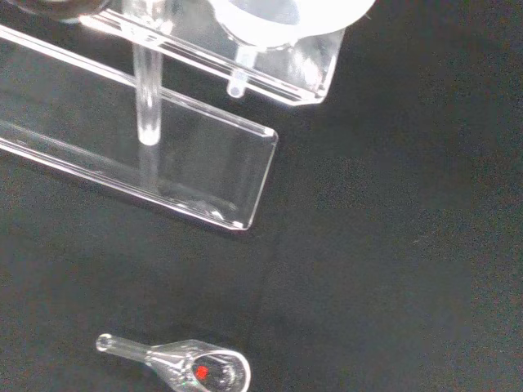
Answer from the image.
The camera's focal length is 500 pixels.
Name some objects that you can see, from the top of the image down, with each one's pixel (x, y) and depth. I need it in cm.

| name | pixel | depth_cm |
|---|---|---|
| clear acrylic rack | [301, 72] | 24.1 |
| clear acrylic rack | [61, 109] | 40.1 |
| clear glass flask | [189, 365] | 35.0 |

